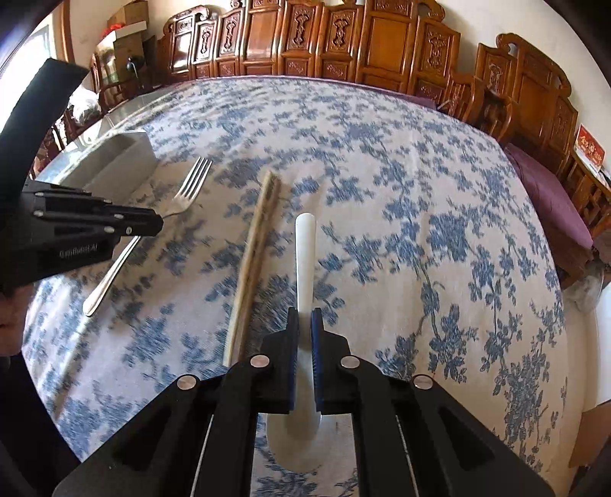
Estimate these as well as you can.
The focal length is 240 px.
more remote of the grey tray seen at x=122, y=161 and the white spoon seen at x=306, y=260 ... grey tray
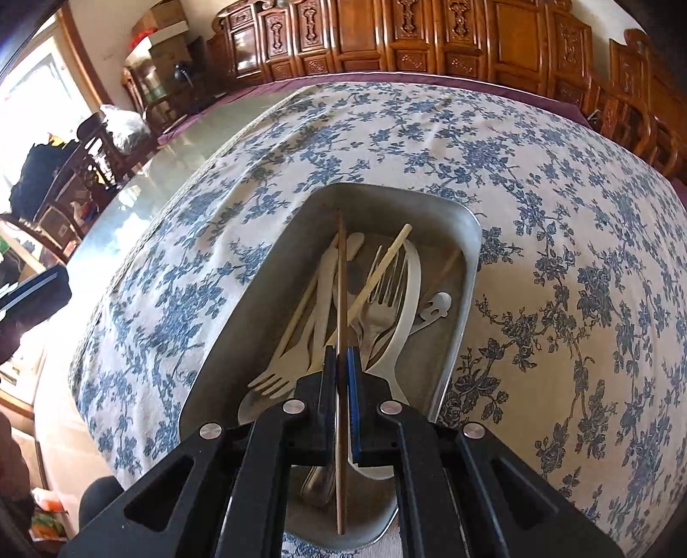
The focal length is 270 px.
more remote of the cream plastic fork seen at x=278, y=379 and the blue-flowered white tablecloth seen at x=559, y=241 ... blue-flowered white tablecloth
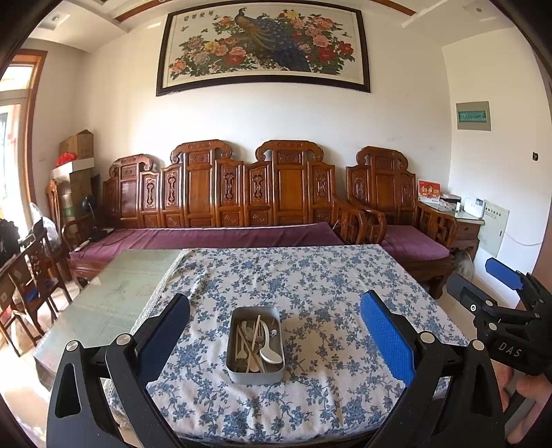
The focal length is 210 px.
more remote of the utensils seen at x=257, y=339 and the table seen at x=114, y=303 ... table
